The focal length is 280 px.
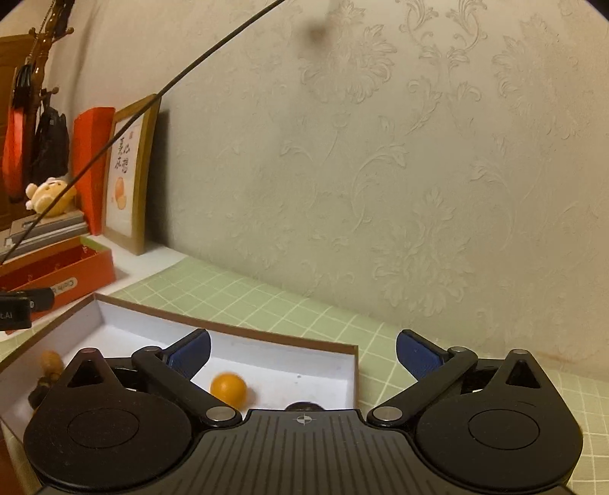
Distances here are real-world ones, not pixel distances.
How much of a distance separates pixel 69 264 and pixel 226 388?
50.9 cm

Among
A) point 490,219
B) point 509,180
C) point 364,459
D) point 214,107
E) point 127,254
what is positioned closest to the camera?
point 364,459

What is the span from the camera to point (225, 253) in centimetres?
52.1

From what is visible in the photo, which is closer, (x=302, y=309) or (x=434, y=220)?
(x=434, y=220)

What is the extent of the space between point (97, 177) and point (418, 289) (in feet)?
2.674

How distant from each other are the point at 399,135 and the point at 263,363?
0.304m

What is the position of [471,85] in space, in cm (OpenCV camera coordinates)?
(19.5, -20.8, 24.3)

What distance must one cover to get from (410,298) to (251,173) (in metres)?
0.308

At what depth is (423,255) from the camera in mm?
341

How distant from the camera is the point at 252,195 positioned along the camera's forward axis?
0.450 metres

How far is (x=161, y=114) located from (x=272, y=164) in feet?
1.122

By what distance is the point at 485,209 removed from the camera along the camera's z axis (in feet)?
0.932

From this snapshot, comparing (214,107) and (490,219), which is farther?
(214,107)

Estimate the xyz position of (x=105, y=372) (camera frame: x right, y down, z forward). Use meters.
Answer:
(-0.058, 0.032, 0.064)

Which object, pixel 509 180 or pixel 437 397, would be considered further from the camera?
pixel 509 180

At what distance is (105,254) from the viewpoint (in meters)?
0.392

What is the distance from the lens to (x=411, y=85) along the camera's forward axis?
281 mm

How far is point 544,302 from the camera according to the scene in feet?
0.870

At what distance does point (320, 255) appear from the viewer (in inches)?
16.49

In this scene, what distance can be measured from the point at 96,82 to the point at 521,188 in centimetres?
126.0

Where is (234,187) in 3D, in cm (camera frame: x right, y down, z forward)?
(-12.0, -12.9, 46.5)

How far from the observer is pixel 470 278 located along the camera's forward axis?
315mm

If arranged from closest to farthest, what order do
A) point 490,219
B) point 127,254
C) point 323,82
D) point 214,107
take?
point 490,219 → point 323,82 → point 214,107 → point 127,254
